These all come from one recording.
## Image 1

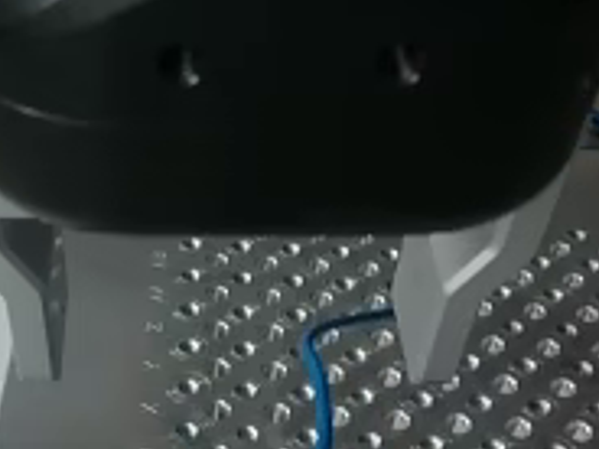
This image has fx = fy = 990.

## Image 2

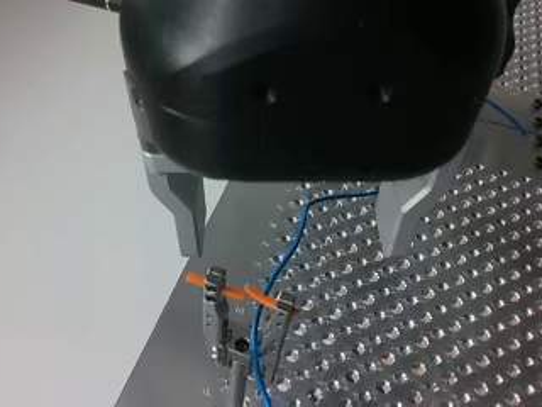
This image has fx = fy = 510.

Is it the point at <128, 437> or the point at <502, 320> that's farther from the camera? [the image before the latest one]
The point at <502, 320>
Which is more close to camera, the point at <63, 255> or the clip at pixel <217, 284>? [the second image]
The clip at pixel <217, 284>
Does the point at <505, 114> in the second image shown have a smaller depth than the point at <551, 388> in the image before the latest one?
No
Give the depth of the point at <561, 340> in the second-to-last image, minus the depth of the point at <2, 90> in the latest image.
-11.6 cm
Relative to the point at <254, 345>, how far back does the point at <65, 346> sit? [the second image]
Around 12.5 cm
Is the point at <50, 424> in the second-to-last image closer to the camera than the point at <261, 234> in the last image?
Yes
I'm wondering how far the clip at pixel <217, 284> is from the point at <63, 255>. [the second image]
Around 24.0 cm
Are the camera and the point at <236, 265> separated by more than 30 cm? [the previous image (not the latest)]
Yes
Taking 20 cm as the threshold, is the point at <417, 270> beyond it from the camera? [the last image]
Yes
